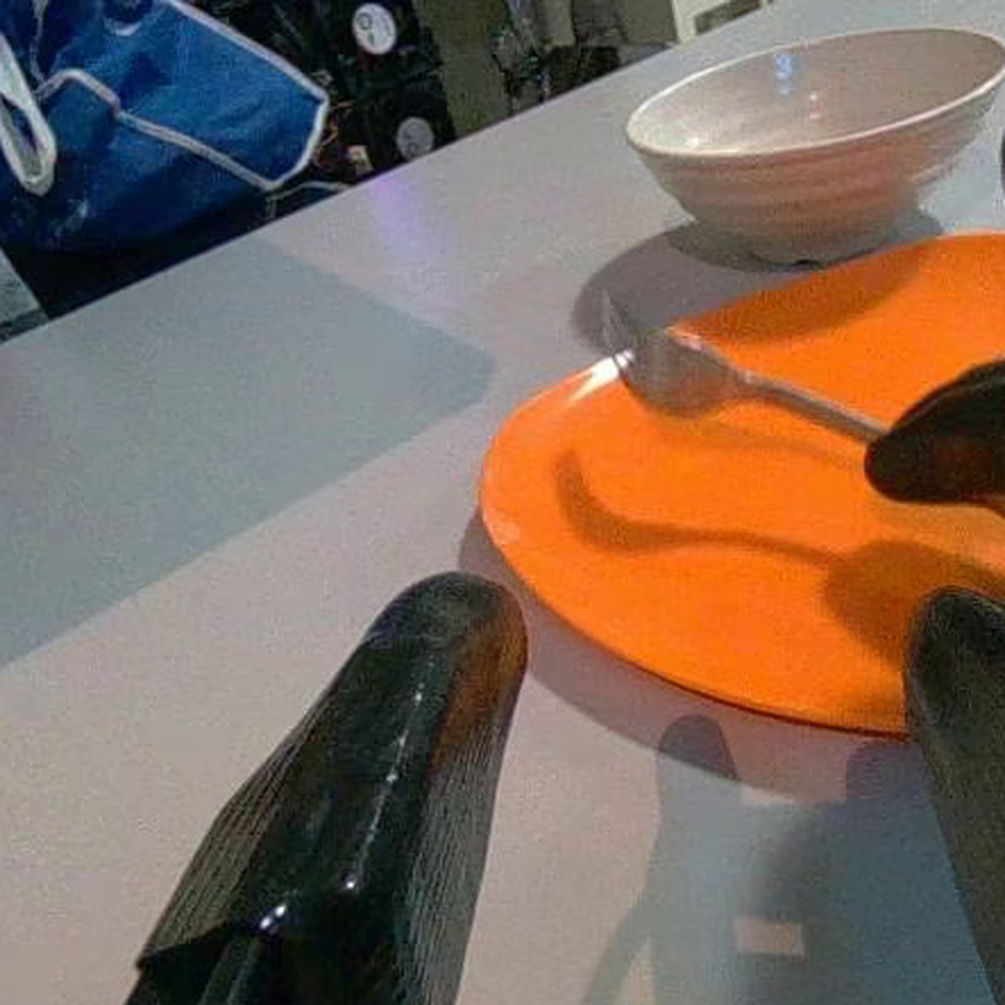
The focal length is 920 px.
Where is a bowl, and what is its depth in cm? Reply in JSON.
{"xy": [813, 157], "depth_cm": 32.3}
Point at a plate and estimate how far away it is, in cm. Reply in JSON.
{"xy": [722, 545], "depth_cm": 25.4}
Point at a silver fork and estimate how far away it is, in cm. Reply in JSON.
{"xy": [670, 368], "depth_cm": 32.1}
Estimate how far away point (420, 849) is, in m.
0.066
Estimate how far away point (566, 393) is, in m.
0.318
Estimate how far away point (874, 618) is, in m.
0.222
